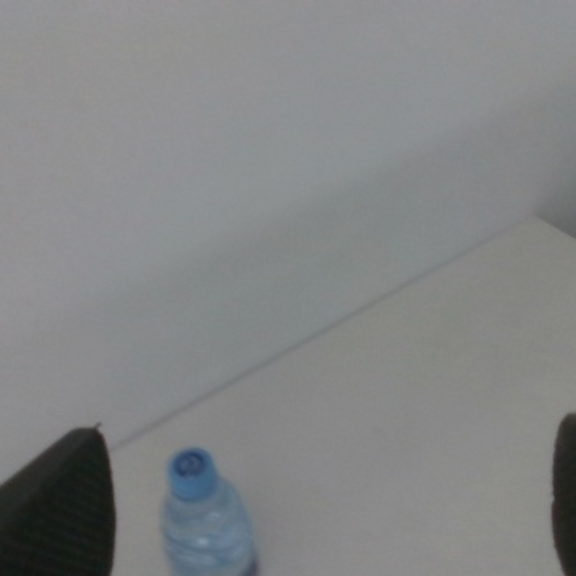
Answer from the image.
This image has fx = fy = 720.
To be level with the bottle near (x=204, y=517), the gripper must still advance 29.8 cm.
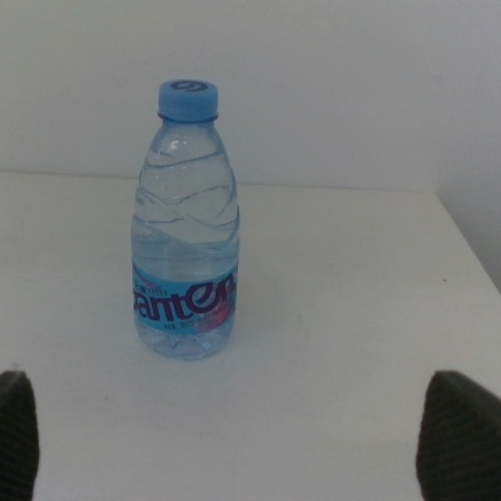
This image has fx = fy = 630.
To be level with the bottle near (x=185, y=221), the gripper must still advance 22.6 cm.
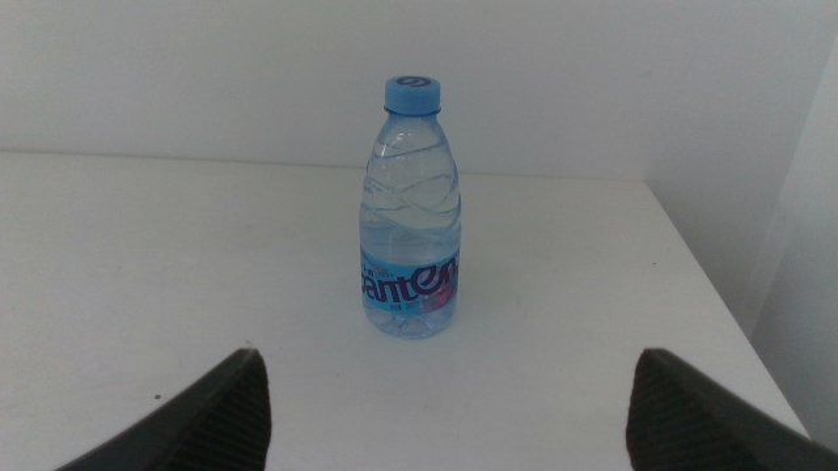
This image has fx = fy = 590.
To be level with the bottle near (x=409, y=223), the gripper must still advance 22.7 cm.
